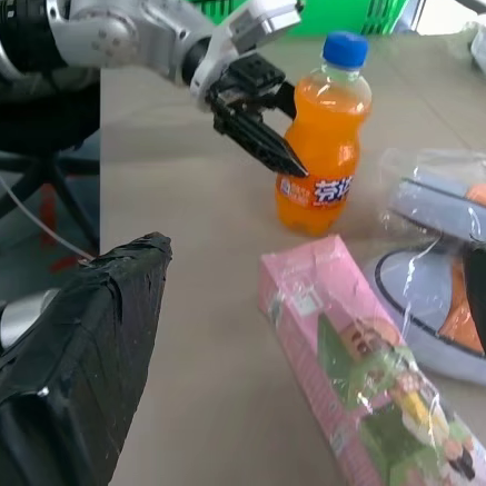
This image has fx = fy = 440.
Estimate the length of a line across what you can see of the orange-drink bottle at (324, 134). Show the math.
Actual span ≈ 15.4 cm
Edge pixels: (302, 231), (348, 33)
Span in the image = √((348 − 302)² + (231 − 33)²) = 203 px
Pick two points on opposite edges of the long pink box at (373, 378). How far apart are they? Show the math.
Actual span ≈ 6.8 cm
Edge pixels: (316, 418), (411, 353)
Span in the image = √((411 − 316)² + (418 − 353)²) = 115 px
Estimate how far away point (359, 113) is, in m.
0.303
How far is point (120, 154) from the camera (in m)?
0.418
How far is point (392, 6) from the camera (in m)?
0.678
